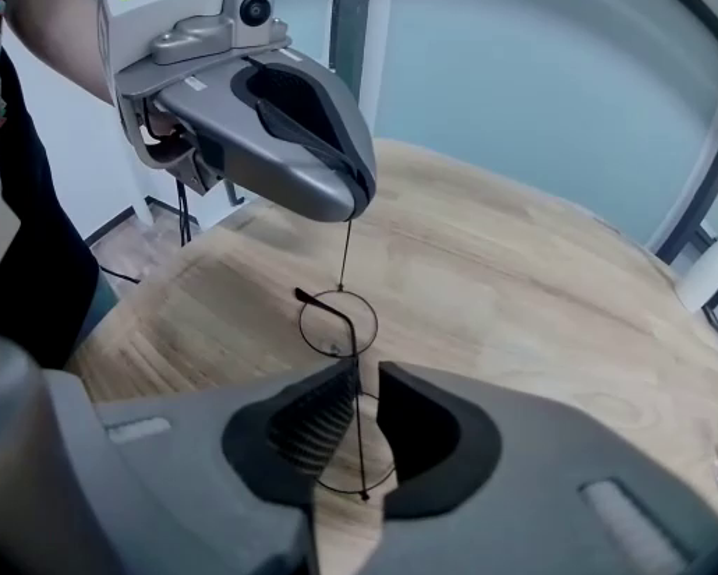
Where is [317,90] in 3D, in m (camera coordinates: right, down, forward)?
(-0.023, -0.105, 0.084)

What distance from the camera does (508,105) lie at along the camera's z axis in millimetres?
502

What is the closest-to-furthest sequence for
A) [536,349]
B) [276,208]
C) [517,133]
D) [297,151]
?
[297,151], [536,349], [276,208], [517,133]

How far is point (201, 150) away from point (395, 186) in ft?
0.93

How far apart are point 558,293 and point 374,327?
214 mm

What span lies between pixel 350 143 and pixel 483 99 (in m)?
0.88

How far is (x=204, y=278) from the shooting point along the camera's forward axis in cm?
16.0

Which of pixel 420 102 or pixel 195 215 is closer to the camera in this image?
pixel 420 102

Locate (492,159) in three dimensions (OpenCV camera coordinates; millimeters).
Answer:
(550, -505, 676)

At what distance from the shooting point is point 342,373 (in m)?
0.10

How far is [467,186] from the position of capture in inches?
13.35

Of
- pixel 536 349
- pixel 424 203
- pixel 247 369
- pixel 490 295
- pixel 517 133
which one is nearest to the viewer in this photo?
pixel 247 369

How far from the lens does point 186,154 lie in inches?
3.72

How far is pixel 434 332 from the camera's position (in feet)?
0.50

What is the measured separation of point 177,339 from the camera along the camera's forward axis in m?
0.12

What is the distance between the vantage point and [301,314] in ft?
0.50

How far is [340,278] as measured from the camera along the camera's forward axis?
17.7cm

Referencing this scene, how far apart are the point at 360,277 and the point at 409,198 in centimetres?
16.9

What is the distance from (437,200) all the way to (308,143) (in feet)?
0.84

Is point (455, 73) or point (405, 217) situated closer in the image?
point (405, 217)

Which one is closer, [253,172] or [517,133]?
[253,172]

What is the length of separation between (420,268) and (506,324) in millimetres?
92

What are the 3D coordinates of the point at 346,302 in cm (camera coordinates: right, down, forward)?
(-1.0, 1.1, 16.3)
